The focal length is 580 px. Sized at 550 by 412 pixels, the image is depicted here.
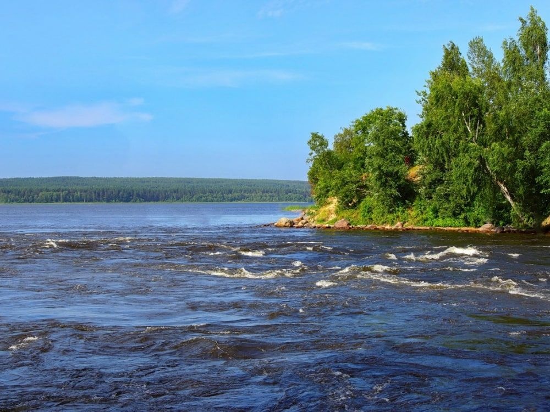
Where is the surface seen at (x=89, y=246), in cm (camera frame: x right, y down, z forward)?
(-1241, 275, 3909)

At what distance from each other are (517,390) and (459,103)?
130 feet

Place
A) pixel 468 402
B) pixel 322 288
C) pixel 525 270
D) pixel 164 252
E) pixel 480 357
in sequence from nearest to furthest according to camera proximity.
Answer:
pixel 468 402
pixel 480 357
pixel 322 288
pixel 525 270
pixel 164 252

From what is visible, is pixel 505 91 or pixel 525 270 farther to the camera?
pixel 505 91

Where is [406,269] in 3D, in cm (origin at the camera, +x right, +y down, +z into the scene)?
(565, 272, 2500)

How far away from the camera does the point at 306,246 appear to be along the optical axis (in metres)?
37.8

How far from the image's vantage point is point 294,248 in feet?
121

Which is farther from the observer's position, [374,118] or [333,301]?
[374,118]

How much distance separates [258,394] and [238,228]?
56.8 metres

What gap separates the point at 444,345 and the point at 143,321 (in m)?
7.29

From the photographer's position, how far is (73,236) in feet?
165

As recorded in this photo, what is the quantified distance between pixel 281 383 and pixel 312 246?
27.6m

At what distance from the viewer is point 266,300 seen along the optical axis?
17.7 meters

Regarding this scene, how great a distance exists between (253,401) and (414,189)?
51.0 m

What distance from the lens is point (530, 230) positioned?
4594 cm

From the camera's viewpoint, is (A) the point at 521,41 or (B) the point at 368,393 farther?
(A) the point at 521,41

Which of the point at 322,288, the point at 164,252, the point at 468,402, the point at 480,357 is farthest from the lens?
the point at 164,252

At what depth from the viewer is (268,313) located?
15.6 m

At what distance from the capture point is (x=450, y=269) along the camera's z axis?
24781 mm

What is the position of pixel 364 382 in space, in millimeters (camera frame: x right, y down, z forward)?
(1491, 2924, 9672)

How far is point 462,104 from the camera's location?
150 ft

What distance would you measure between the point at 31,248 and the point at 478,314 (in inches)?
1213

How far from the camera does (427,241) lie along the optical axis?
39781 millimetres
